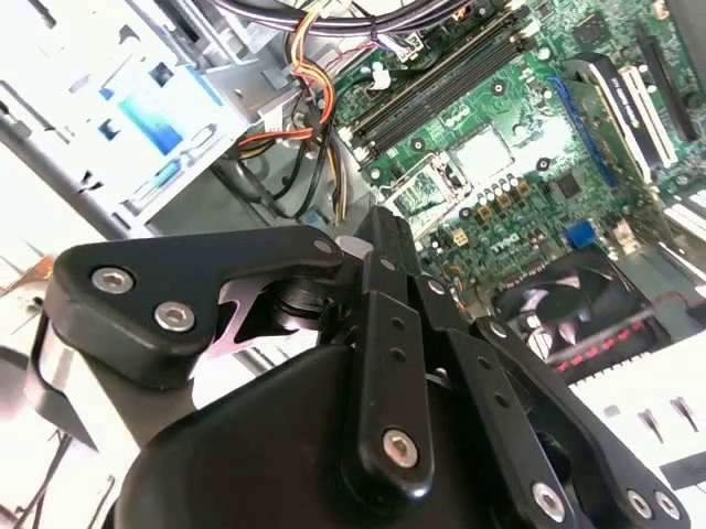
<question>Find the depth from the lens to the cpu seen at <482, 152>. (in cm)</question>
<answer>35.7 centimeters</answer>
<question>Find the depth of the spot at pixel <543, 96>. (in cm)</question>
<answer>33.8 centimeters</answer>
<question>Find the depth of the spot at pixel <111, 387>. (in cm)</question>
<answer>6.9 centimeters</answer>
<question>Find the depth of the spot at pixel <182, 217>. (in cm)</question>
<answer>41.3 centimeters</answer>
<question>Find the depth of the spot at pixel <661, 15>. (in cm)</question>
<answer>30.6 centimeters</answer>
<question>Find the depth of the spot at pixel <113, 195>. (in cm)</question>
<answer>24.2 centimeters</answer>
